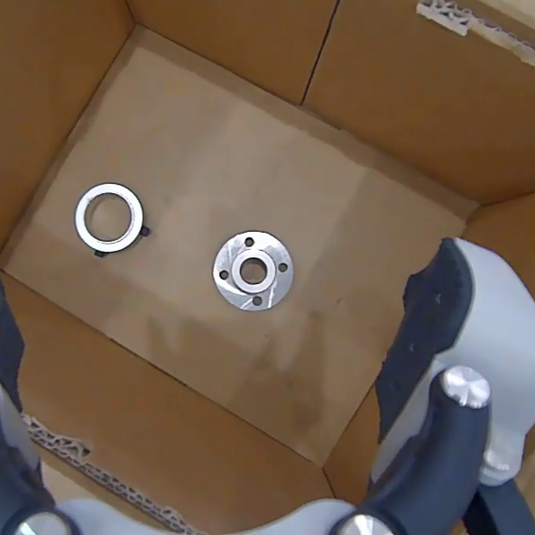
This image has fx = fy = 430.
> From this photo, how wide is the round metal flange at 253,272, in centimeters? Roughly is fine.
Approx. 6 cm
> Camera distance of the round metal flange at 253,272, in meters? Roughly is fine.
Approx. 0.31 m
